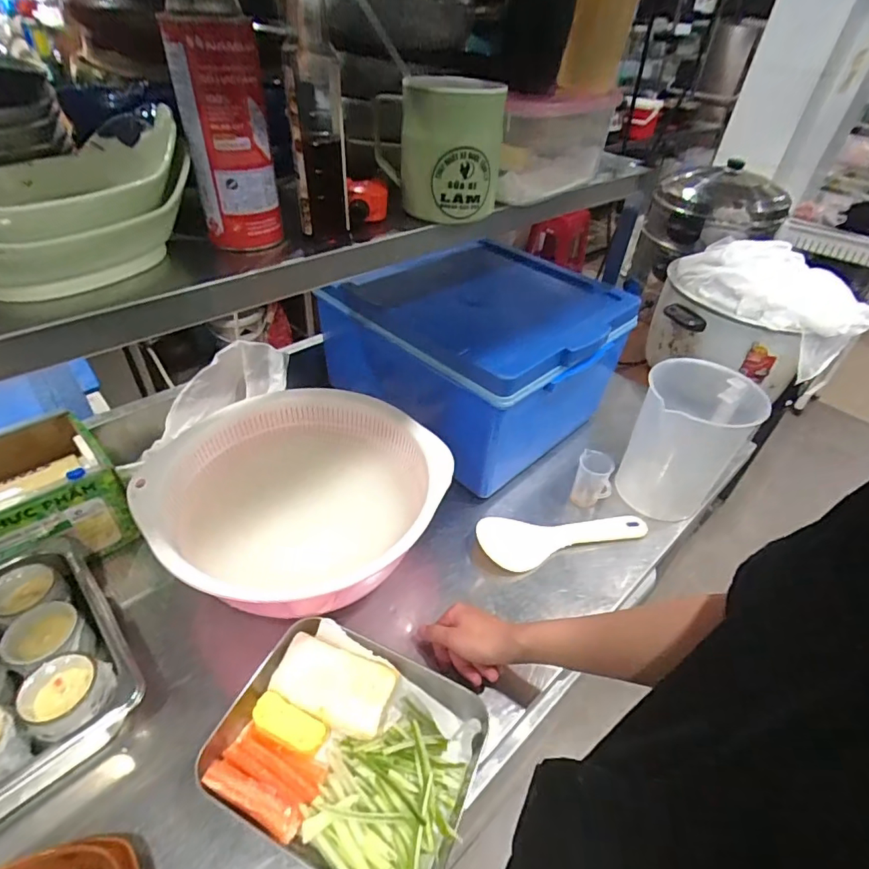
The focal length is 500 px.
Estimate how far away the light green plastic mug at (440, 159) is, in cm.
50.8
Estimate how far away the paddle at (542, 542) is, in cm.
76.5
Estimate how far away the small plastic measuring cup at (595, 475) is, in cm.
80.4
